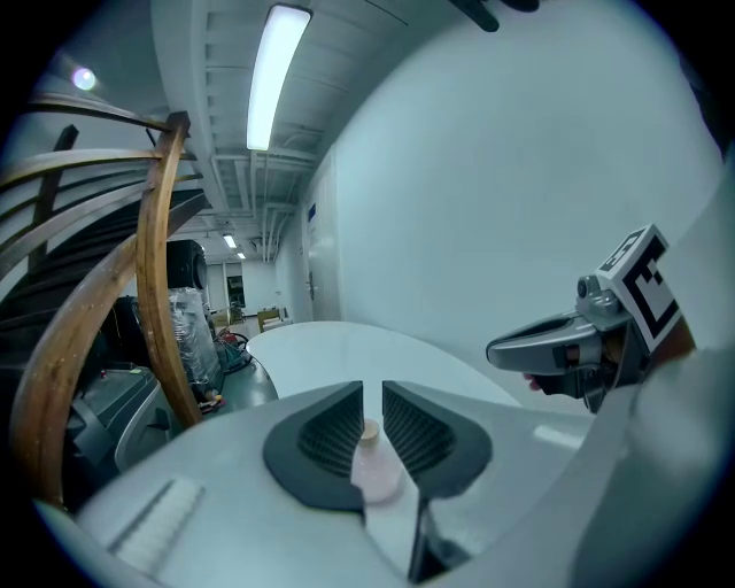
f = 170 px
nearer to lens (point (232,191) / point (418,265)): point (418,265)
proximity winner point (223,397) vs point (341,362): point (341,362)
direct distance point (248,263)–point (530,319): 4548 mm
distance between point (418,265) and point (223,397): 2013 mm
distance camera to point (400,279): 725 mm
shallower of point (248,263) and point (530,319): point (530,319)
